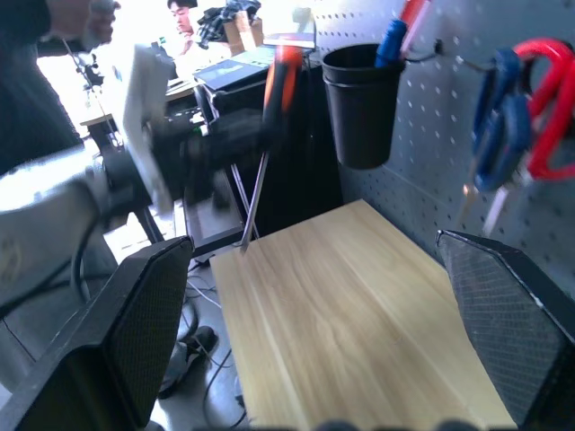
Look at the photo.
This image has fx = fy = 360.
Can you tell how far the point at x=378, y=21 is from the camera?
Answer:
41.8 centimetres
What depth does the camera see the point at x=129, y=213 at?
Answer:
23.2 centimetres
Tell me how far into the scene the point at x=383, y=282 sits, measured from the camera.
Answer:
46.2 centimetres
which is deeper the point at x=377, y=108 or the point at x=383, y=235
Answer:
the point at x=383, y=235
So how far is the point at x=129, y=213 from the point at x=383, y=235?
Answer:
40.5 centimetres
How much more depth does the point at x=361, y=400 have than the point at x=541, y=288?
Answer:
27.4 centimetres
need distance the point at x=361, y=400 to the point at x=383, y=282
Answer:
16.2 centimetres
